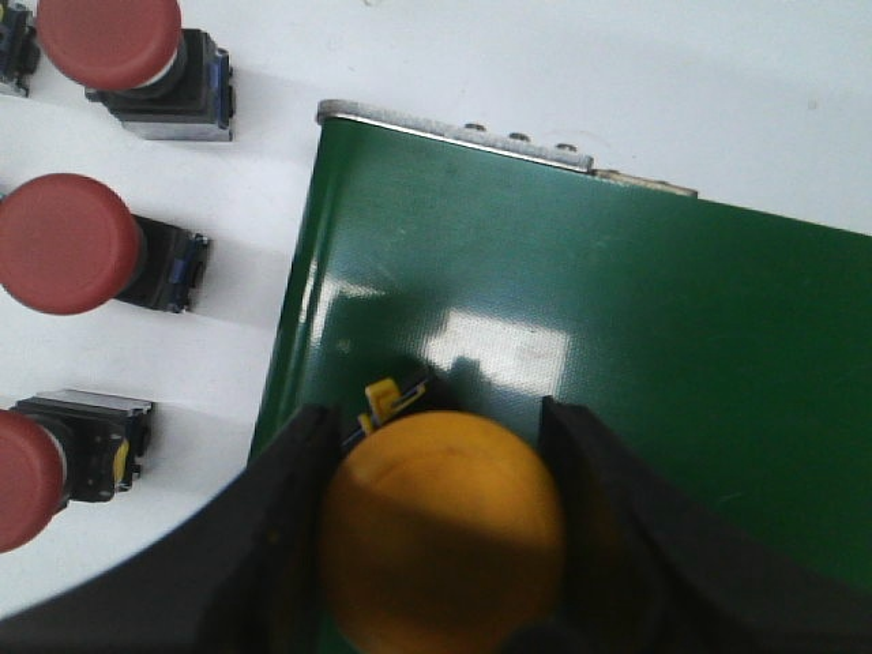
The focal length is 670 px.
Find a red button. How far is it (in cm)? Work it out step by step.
Location: (71, 237)
Endpoints: (70, 175), (70, 314)
Apparent size = 314 − 175 = 139 px
Real size ≈ 3.7 cm
Distance = focal length × real size / apparent size = 670 × 3.7 / 139 = 17.8 cm
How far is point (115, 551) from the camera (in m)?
0.251
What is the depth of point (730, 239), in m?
0.197
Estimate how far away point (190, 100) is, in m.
0.220
